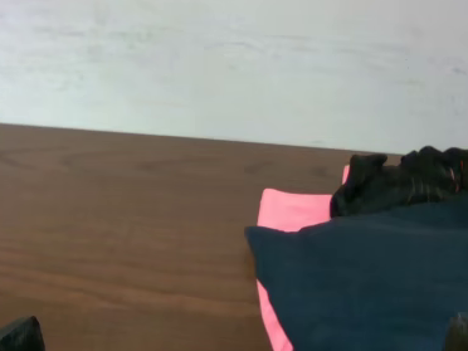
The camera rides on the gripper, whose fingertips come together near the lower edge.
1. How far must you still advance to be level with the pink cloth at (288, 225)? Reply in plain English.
For the fingertips to be even with the pink cloth at (288, 225), the arm must advance 30 cm.
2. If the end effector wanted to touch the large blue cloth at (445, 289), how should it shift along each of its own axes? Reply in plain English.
The hand-frame displacement from the fingertips to the large blue cloth at (445, 289) is 15 cm to the right, 11 cm down and 17 cm forward.
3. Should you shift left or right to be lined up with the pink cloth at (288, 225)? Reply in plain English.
The pink cloth at (288, 225) lies to the gripper's right.
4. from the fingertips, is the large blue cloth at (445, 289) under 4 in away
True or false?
False.
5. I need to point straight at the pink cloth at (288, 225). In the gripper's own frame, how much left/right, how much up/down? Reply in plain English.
The alignment correction needed for the pink cloth at (288, 225) in the end effector's frame is 5 cm to the right and 13 cm down.
